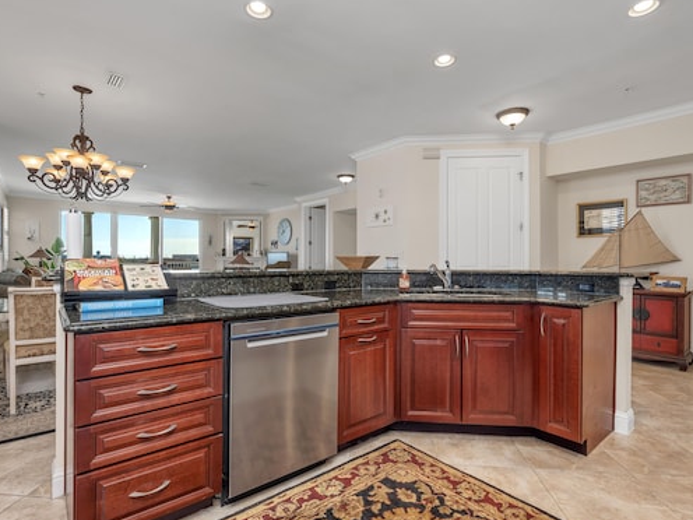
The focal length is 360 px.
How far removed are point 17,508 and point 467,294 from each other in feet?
8.93

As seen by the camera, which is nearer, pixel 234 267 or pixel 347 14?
pixel 347 14

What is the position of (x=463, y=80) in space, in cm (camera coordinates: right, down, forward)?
(96, -148, 299)

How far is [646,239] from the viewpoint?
13.5 ft

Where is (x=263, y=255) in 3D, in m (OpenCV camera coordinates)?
(-2.49, -0.15, 10.91)

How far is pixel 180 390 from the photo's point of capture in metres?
1.56

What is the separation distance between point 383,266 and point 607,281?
2.53 meters

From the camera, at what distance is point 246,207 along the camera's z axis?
10.3 metres

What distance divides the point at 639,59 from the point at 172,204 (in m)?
8.34

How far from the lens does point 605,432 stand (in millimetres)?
2369

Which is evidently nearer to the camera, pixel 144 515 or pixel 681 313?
pixel 144 515

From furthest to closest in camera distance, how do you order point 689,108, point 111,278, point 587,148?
point 587,148, point 689,108, point 111,278

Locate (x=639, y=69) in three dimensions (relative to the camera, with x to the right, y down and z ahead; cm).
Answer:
(223, -145, 276)

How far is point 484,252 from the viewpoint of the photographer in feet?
14.2

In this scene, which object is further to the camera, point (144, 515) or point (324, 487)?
point (324, 487)

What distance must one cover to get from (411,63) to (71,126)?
12.5 feet

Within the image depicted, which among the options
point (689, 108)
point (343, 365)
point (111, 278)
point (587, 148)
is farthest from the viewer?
point (587, 148)

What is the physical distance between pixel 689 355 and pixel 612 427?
2.24 m

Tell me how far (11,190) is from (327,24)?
9.00 metres

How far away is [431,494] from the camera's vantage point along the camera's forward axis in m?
1.78

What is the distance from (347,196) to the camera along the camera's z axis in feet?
24.8

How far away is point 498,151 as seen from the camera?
170 inches

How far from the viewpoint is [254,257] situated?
10.9 metres
